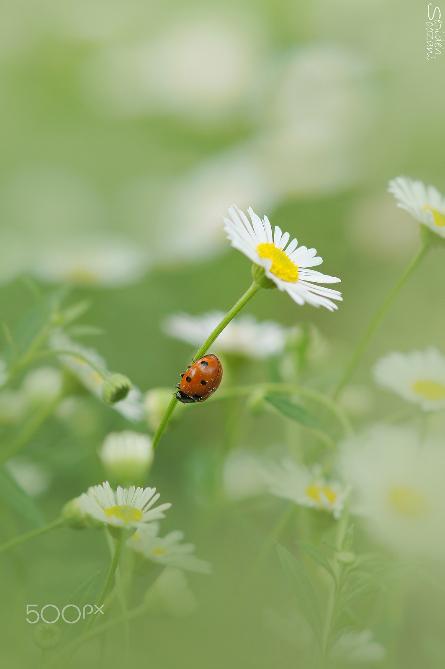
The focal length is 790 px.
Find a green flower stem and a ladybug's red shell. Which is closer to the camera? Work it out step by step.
Green flower stem: pixel (205, 349), depth ≈ 8.7 cm
Ladybug's red shell: pixel (200, 380), depth ≈ 10.8 cm
Comparison: 8.7 < 10.8
Closer to the camera: green flower stem
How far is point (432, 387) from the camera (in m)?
0.115
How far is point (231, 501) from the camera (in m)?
0.145
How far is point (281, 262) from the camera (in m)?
0.094
